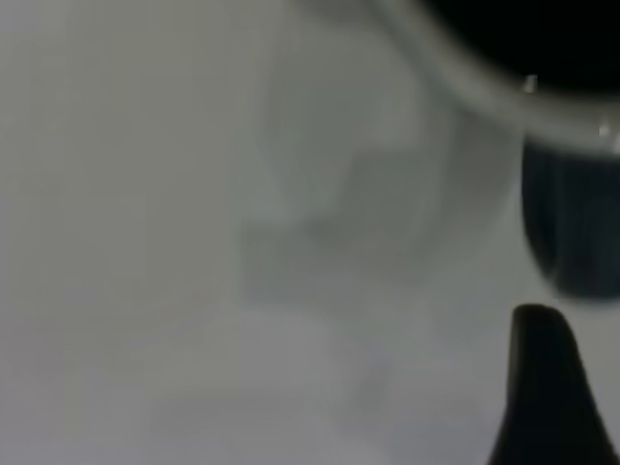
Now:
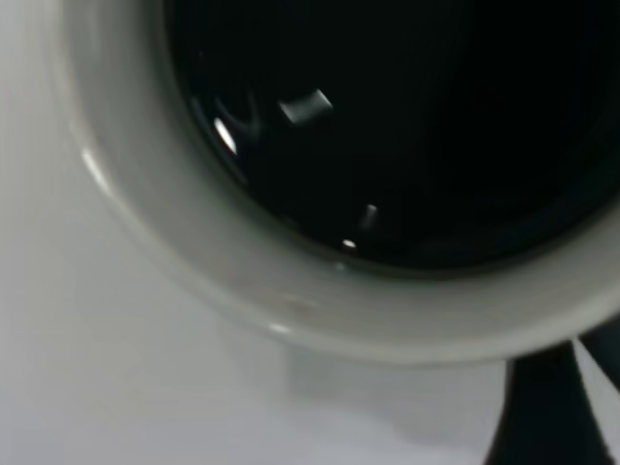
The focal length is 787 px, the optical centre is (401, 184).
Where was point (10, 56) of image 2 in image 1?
out of view
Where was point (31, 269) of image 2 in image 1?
out of view
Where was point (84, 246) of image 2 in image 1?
out of view
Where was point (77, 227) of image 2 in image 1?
out of view
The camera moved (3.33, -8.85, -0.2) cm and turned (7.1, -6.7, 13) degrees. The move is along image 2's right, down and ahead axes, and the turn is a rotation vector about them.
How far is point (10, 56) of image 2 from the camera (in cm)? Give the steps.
Match in image 1: out of view, so can't triangulate
Depth ≈ 20.5 cm
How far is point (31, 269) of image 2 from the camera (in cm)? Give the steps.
Match in image 1: out of view, so can't triangulate
Depth ≈ 21.7 cm
